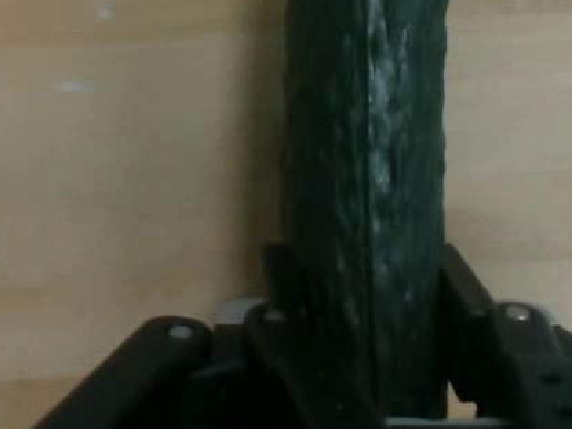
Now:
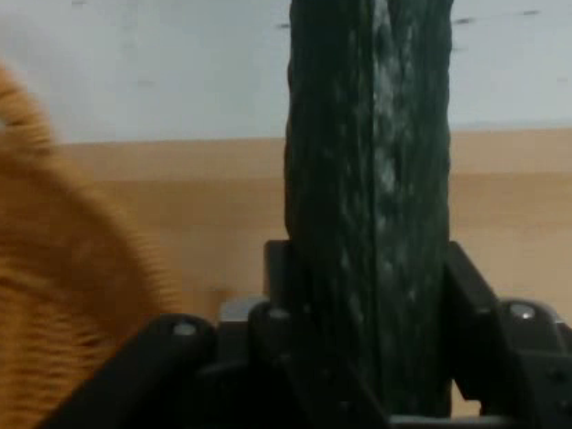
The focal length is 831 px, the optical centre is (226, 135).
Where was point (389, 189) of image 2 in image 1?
moved
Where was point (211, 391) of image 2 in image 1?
moved
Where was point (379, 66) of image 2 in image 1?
moved
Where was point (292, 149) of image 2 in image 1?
moved
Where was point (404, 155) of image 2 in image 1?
moved
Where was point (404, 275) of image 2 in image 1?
moved
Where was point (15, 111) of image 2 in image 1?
out of view
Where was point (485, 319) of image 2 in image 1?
on the gripper
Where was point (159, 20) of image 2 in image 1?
out of view
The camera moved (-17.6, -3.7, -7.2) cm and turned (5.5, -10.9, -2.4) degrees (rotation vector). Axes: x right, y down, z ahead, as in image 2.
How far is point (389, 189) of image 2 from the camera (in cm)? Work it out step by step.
Match in image 1: it moved, so can't triangulate
Estimated depth ≈ 15.1 cm
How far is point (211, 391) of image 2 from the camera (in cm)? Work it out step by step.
Match in image 1: it moved, so can't triangulate
Estimated depth ≈ 12.8 cm
